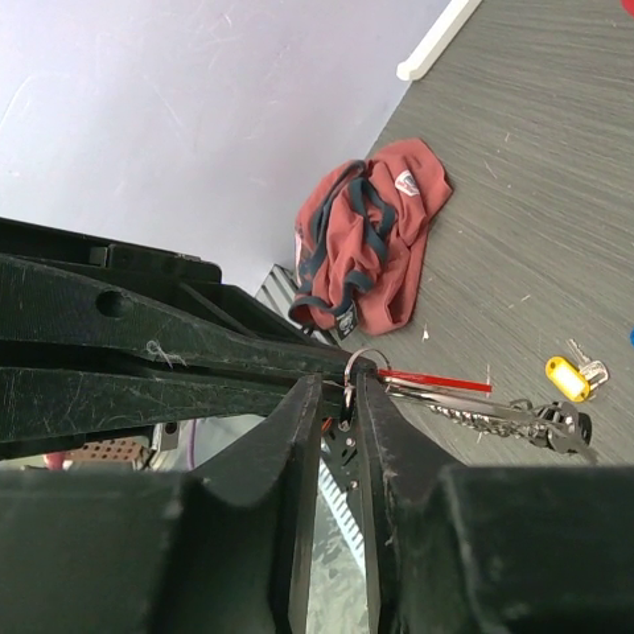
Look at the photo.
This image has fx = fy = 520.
If only the gripper can be moved, which way, left or right, should it go in the camera image to line up with the yellow-tagged key @ [562, 373]?
Answer:
right
Would an arrow drawn from the gripper pointing toward the yellow-tagged key @ [562, 373] aim to the right or left?
Answer:
right
